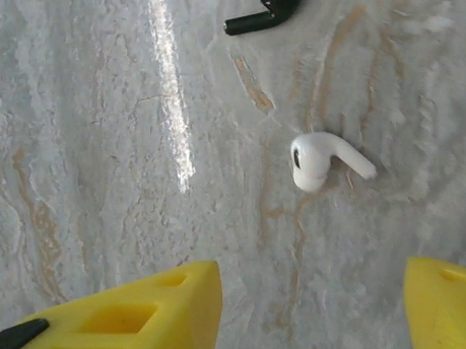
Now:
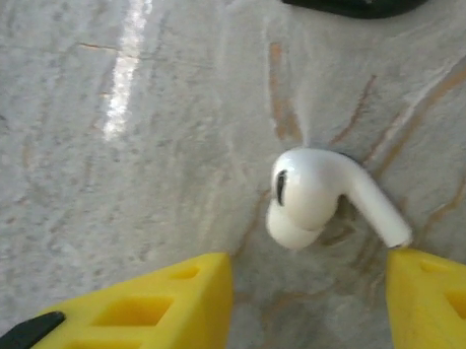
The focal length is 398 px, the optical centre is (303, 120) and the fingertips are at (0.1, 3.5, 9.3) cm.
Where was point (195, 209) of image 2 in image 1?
[231, 168]
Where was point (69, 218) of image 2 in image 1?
[167, 201]
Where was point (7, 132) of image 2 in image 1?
[119, 164]
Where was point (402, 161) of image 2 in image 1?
[331, 94]
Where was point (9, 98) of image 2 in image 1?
[114, 145]
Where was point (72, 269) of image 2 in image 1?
[179, 232]
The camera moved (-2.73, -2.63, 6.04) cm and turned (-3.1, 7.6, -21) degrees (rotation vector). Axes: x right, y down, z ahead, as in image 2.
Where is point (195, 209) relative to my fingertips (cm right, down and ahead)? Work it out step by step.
Match in image 1: (231, 168)
Lens distortion: small
Without the rotation = (231, 168) rotated by (3.1, -7.6, 21) degrees = (167, 108)
Shift in y = 108 - 209 = -101 px
Pixels from centre = 108 - 120 = -12 px
Depth = (focal length * move down - pixels from centre * move ahead) / shift = (398 * (-2.63) - (-12) * 6.04) / (-101) = (-1046.74 - (-72.48)) / (-101) = -974.26 / (-101) = 9.6 cm
Right of the camera = (x - centre x) * depth / focal length = (195 - 303) * 9.6 / 398 = -2.6 cm
Down from the camera = (y - centre y) * depth / focal length = (209 - 120) * 9.6 / 398 = 2.1 cm
From the fingertips = (right, down, depth) - fingertips = (-2.6, 2.1, 9.6) - (0.1, 3.5, 9.3) = (-2.7, -1.4, 0.3) cm
If I closed now, would that point be between the fingertips? maybe
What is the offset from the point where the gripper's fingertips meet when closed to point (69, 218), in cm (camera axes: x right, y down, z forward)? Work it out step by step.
Match in image 1: (167, 201)
Lens distortion: small
Without the rotation = (167, 201) rotated by (3.1, -7.6, 21) degrees = (89, 117)
Shift in y = 117 - 218 = -101 px
Pixels from centre = 117 - 120 = -3 px
Depth = (focal length * move down - pixels from centre * move ahead) / shift = (398 * (-2.63) - (-3) * 6.04) / (-101) = (-1046.74 - (-18.12)) / (-101) = -1028.62 / (-101) = 10.2 cm
Right of the camera = (x - centre x) * depth / focal length = (69 - 303) * 10.2 / 398 = -6.0 cm
Down from the camera = (y - centre y) * depth / focal length = (218 - 120) * 10.2 / 398 = 2.5 cm
From the fingertips = (right, down, depth) - fingertips = (-6.0, 2.5, 10.2) - (0.1, 3.5, 9.3) = (-6.1, -1.0, 0.9) cm
If I closed now, would that point be between the fingertips? no
